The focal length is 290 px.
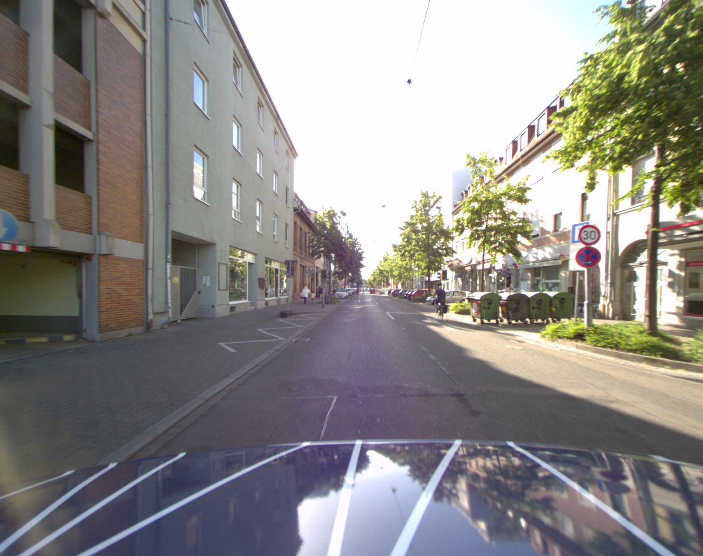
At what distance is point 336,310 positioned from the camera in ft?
72.2

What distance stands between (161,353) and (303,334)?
4.80m

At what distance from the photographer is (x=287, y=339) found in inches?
384

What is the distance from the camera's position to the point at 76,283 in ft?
24.6

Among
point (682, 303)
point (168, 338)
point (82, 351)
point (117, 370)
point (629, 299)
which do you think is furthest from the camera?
point (629, 299)

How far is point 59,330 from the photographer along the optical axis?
25.5 feet

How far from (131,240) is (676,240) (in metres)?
17.6

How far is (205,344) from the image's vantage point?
813 centimetres

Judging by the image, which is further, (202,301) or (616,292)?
(616,292)

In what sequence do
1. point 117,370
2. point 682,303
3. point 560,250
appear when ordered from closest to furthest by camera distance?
1. point 117,370
2. point 682,303
3. point 560,250

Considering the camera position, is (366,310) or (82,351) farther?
(366,310)

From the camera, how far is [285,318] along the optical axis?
14.8 meters

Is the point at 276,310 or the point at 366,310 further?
the point at 366,310

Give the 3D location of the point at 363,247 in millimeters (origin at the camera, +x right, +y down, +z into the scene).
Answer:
(2371, -5698, 56788)

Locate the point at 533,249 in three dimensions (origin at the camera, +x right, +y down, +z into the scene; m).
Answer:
(13.52, -2.11, 21.52)

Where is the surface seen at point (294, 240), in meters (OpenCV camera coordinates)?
(-5.22, -3.37, 27.57)

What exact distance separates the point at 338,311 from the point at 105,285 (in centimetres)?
1451

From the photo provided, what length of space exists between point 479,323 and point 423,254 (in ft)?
67.9

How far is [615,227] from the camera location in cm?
1443

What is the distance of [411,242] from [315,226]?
11.7m

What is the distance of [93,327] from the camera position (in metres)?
7.22

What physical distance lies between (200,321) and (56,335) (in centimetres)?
478

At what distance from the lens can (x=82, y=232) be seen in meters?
7.15
